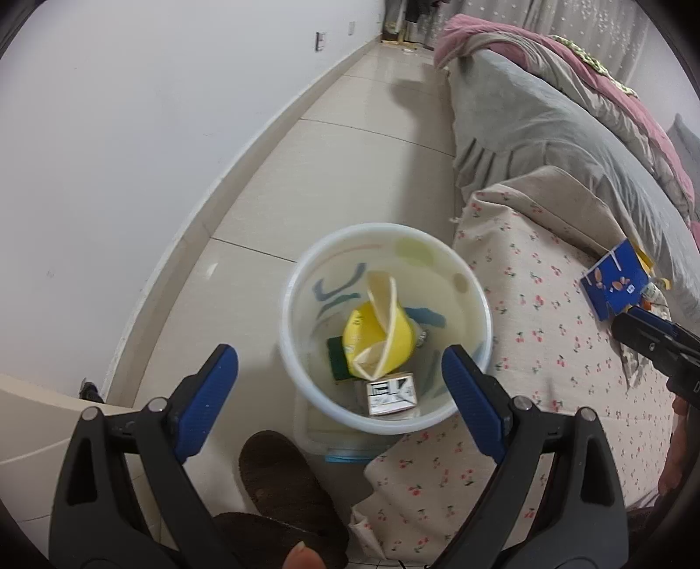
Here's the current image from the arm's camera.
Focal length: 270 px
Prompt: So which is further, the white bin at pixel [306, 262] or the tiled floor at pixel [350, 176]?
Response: That would be the tiled floor.

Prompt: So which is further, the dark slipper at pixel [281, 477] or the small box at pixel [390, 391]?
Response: That would be the dark slipper.

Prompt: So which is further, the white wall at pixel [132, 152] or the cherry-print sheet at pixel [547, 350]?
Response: That would be the white wall.

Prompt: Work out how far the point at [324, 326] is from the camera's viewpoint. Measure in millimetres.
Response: 379mm from the camera.

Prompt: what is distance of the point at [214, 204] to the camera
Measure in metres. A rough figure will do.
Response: It's about 0.57m away.

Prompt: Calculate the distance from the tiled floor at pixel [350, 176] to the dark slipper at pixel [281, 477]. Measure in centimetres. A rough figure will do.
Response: Somewhere around 72cm.

